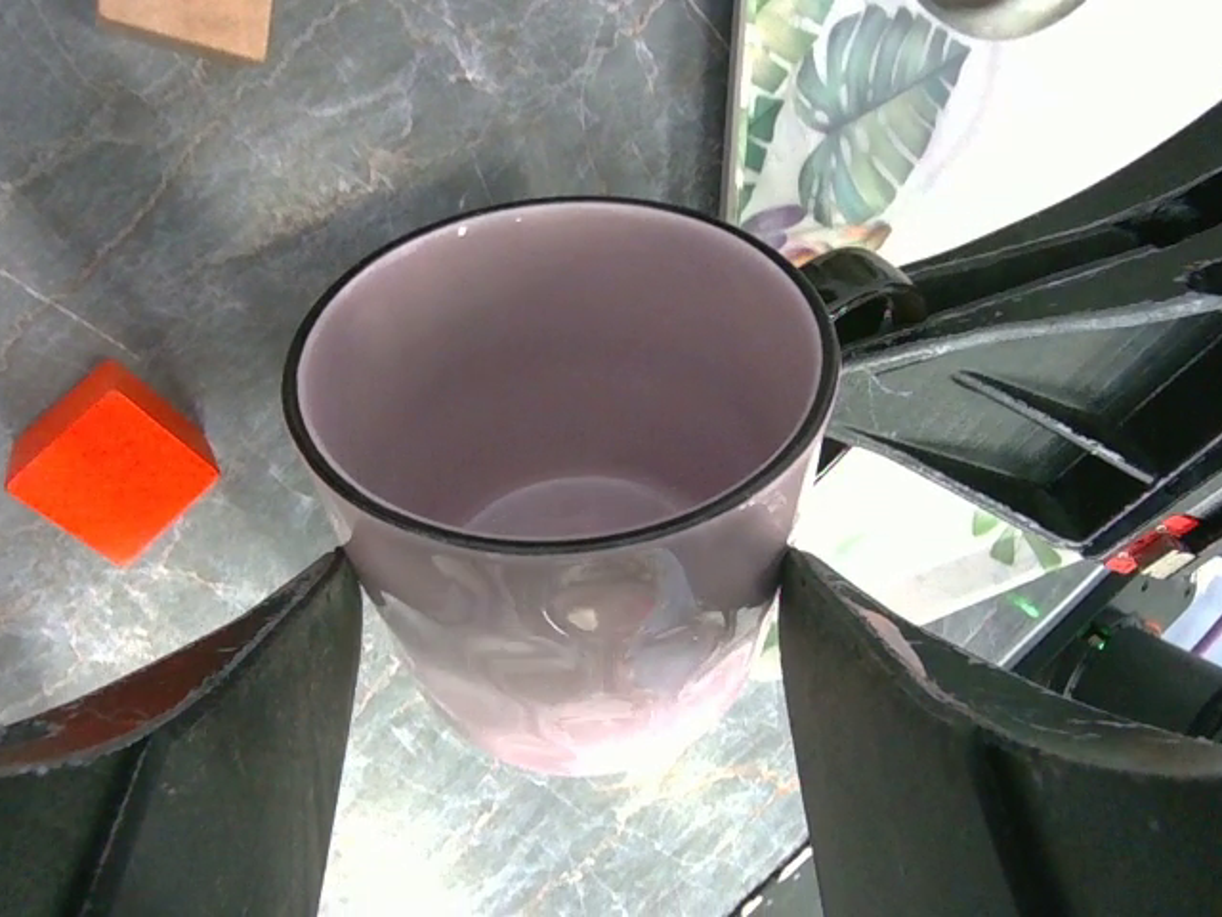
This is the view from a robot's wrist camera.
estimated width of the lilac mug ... 3.3 inches
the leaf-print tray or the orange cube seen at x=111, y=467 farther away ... the leaf-print tray
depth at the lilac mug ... 6.8 inches
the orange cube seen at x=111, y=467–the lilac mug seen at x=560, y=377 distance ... 3.4 inches
